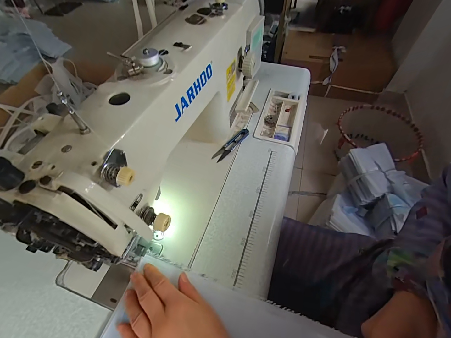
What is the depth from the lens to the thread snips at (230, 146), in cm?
46.9
